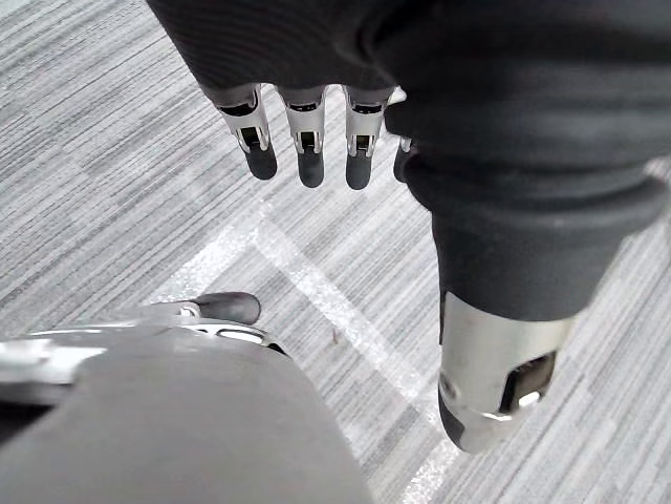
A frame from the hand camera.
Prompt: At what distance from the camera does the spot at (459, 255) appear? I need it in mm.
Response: 87 mm.

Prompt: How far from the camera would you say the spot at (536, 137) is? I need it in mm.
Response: 62 mm.

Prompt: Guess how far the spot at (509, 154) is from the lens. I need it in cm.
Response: 6.6 cm.

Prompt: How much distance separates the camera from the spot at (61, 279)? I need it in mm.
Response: 491 mm.

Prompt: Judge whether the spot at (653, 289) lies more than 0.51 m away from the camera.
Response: Yes.

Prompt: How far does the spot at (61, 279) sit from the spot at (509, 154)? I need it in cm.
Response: 63.8 cm.

